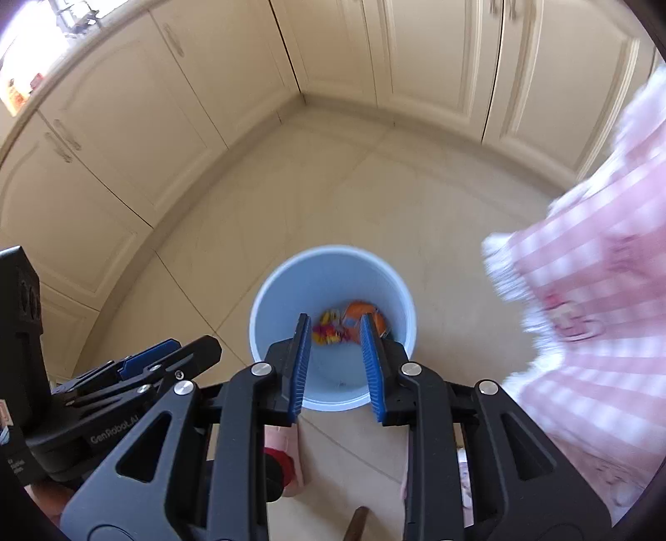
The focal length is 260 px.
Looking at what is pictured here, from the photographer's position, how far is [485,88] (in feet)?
1.69

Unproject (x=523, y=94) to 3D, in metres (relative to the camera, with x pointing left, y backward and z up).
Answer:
(-0.506, -0.445, 0.435)

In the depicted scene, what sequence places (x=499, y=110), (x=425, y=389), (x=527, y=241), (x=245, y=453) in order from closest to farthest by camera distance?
(x=245, y=453) → (x=425, y=389) → (x=527, y=241) → (x=499, y=110)

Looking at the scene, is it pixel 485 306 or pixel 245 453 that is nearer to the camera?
pixel 245 453

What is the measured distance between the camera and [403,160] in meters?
0.82

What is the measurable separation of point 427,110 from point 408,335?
0.75 metres

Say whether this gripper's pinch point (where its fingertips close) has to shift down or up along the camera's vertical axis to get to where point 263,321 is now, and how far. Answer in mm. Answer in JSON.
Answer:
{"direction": "down", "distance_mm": 68}

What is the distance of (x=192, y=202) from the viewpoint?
907 mm

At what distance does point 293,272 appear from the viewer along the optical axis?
419 mm

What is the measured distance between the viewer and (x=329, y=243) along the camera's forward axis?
0.72 meters

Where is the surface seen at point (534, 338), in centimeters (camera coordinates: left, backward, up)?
(-51.7, -49.1, -21.1)

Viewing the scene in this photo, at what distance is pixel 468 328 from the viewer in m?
0.55

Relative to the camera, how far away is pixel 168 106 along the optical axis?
1.994 feet

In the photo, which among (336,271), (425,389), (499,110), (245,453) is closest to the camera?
(245,453)

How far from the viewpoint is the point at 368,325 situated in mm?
112

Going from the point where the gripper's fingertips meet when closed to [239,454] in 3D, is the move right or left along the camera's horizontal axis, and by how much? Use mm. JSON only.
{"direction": "left", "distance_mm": 24}

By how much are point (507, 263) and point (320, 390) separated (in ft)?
1.23

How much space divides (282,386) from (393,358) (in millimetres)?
43

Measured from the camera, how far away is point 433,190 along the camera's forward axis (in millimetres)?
743

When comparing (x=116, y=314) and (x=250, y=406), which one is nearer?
(x=250, y=406)

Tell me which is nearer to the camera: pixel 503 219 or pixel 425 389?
pixel 425 389

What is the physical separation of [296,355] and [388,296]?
1.175 ft

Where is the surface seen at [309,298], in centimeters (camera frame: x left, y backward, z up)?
(5.1, -50.7, -8.4)

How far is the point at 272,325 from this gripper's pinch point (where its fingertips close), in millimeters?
316

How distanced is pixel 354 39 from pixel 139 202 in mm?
924

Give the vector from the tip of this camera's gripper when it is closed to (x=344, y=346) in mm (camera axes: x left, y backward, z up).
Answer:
(-21, -456, -175)

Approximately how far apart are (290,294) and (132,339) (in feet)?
2.49
